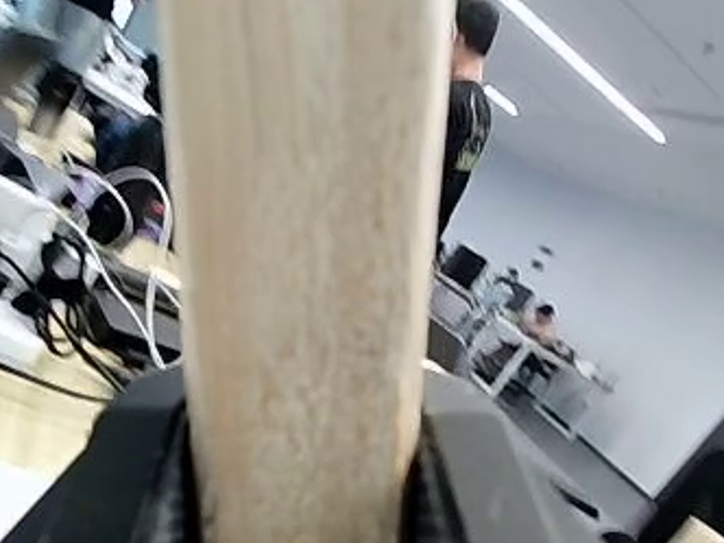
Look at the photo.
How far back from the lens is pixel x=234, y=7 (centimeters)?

5.9

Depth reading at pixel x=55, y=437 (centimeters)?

48.5

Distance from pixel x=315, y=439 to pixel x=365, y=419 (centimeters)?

0.6

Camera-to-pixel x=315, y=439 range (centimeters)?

6.7

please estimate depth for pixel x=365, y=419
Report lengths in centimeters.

6.7

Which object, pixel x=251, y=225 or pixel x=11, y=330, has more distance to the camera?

pixel x=11, y=330

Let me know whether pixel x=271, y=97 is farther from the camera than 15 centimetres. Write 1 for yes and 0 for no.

0

